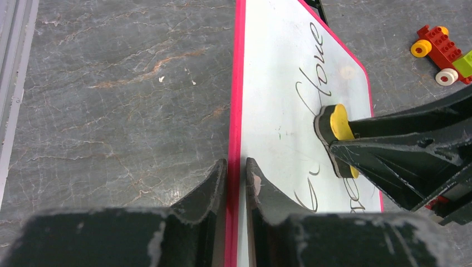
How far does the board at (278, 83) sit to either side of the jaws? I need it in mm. Right: 33 millimeters
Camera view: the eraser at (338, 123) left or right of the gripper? Right
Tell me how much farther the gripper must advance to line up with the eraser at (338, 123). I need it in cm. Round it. Roughly 7 centimeters
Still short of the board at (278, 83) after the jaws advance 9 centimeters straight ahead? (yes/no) No
